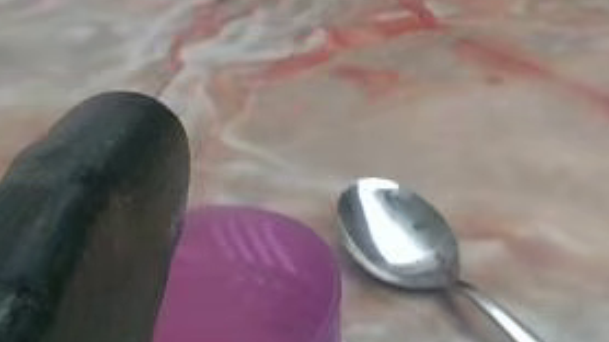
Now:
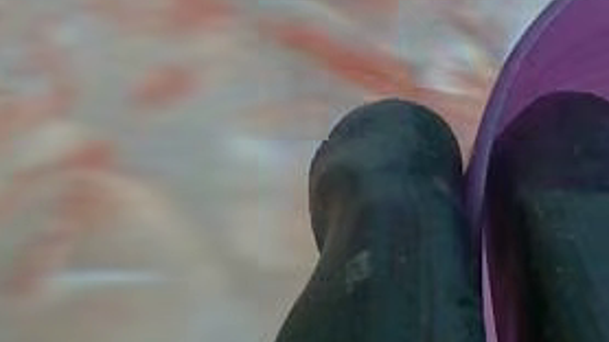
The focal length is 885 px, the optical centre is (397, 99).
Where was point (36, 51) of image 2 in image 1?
out of view
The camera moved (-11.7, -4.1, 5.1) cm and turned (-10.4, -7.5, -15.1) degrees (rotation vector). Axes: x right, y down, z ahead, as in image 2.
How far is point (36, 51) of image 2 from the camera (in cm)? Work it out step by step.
Match in image 1: out of view, so can't triangulate
Estimated depth ≈ 33.5 cm
